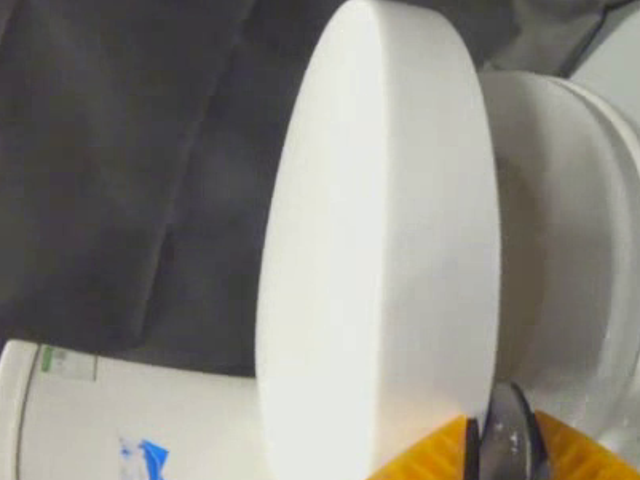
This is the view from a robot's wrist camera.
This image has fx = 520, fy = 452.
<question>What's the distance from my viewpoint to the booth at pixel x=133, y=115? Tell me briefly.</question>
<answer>About 0.853 m.</answer>
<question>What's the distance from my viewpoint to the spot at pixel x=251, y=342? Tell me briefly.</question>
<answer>About 1.217 m.</answer>
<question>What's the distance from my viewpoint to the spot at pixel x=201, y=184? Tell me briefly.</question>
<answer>About 0.975 m.</answer>
